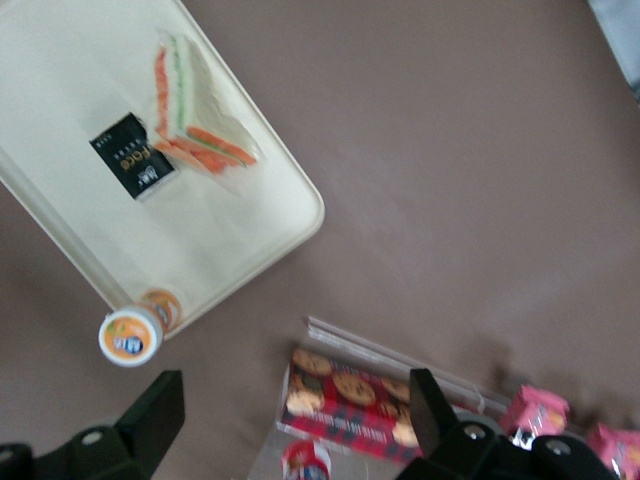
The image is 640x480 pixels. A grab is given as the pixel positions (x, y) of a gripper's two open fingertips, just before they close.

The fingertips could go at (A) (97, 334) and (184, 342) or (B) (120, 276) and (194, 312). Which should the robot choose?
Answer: A

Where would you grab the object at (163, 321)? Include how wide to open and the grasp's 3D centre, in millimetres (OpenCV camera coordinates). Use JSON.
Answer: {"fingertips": [[113, 300], [168, 352]], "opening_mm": 77, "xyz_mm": [-188, 89, 393]}

